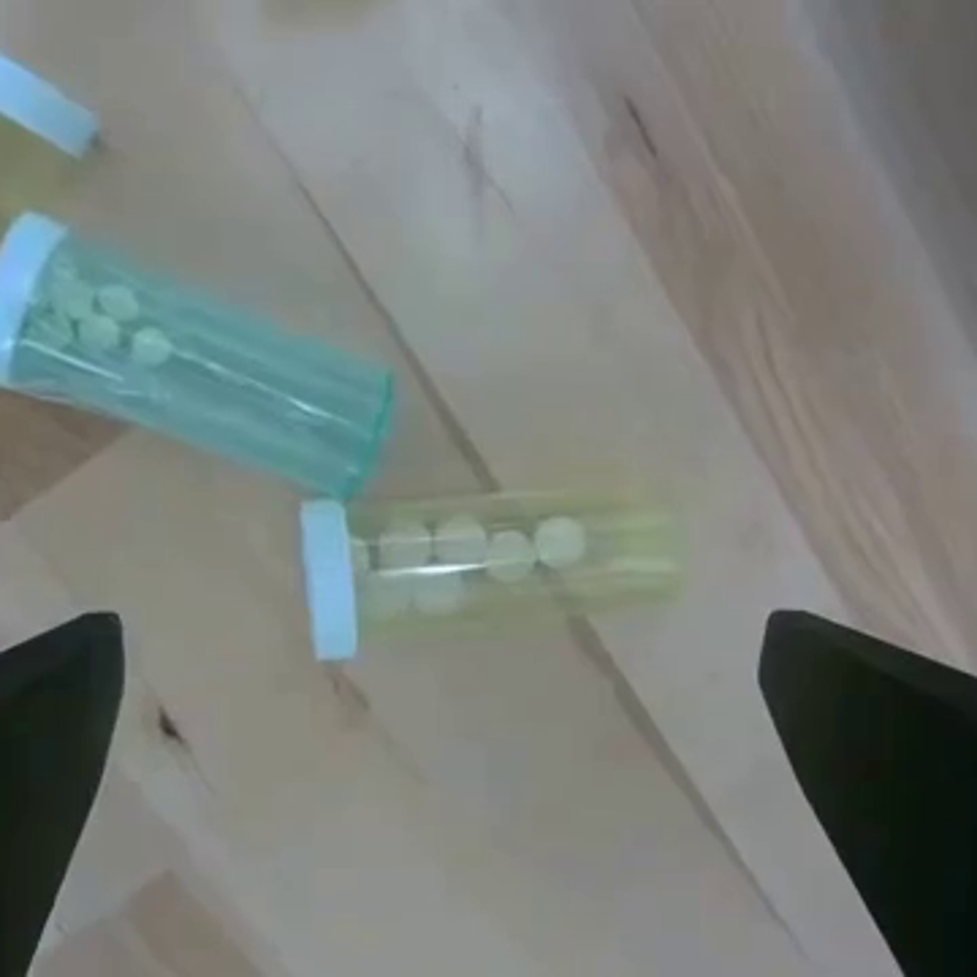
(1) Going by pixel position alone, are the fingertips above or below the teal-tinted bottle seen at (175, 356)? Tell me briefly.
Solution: The fingertips appear below the teal-tinted bottle seen at (175, 356) in the image.
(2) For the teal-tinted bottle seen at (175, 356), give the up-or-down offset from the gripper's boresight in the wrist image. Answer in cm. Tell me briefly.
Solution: 2.7 centimetres up relative to the gripper axis.
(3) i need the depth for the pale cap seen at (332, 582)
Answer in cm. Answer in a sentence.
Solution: Its depth is about 13.7 centimetres.
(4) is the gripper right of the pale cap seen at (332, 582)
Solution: Yep.
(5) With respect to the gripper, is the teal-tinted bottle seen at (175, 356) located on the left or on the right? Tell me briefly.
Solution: From what I can see, left.
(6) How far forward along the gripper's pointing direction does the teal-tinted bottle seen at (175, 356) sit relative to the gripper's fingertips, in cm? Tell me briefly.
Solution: About 4.0 centimetres, forward only.
